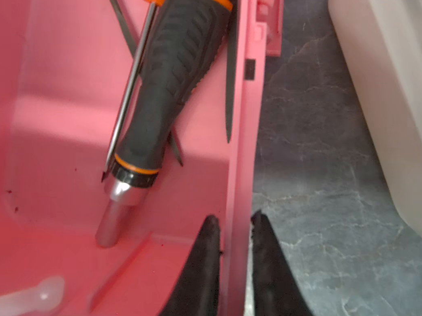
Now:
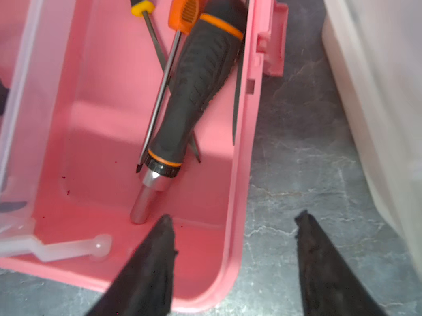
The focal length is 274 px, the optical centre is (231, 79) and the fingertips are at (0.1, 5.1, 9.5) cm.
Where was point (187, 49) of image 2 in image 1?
[161, 24]
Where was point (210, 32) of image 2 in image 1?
[190, 1]
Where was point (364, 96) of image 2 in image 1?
[407, 76]
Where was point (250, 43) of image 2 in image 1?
[247, 12]
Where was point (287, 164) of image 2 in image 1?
[289, 162]
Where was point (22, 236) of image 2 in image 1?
out of view
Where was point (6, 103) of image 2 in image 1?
out of view
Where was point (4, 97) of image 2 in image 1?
out of view
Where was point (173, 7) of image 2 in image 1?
out of view
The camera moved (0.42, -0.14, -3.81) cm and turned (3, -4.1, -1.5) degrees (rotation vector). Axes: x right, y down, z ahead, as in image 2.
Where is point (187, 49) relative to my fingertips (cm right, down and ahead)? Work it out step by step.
In image 1: (161, 24)
Lens distortion: small
With the camera's turn undone = (161, 24) rotated by (-3, 4.1, 1.5) degrees = (183, 38)
Shift in y = 38 − 49 = -11 px
Pixels from centre = 38 − 79 = -41 px
Depth = (focal length × move down − pixels from centre × move ahead) ÷ shift = (274 × (-0.14) − (-41) × (-3.81)) ÷ (-11) = (-38.36 − 156.21) ÷ (-11) = -194.57 ÷ (-11) = 17.7 cm
Right of the camera = (x − centre x) × depth ÷ focal length = (187 − 231) × 17.7 ÷ 274 = -2.8 cm
Down from the camera = (y − centre y) × depth ÷ focal length = (49 − 79) × 17.7 ÷ 274 = -1.9 cm
From the fingertips = (right, down, depth) − fingertips = (-2.8, -1.9, 17.7) − (0.1, 5.1, 9.5) = (-2.9, -7.0, 8.2) cm
Would the fingertips close on that exact spot? no
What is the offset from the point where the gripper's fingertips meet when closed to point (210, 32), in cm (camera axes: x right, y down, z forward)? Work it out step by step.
In image 1: (190, 1)
Lens distortion: small
With the camera's turn undone = (190, 1) rotated by (-3, 4.1, 1.5) degrees = (212, 16)
Shift in y = 16 − 32 = -16 px
Pixels from centre = 16 − 79 = -63 px
Depth = (focal length × move down − pixels from centre × move ahead) ÷ shift = (274 × (-0.14) − (-63) × (-3.81)) ÷ (-16) = (-38.36 − 240.03) ÷ (-16) = -278.39 ÷ (-16) = 17.4 cm
Right of the camera ≈ -1.4 cm
Down from the camera ≈ -2.8 cm
From the fingertips = (right, down, depth) − fingertips = (-1.4, -2.8, 17.4) − (0.1, 5.1, 9.5) = (-1.5, -7.9, 7.9) cm
Would the fingertips close on that exact spot? no
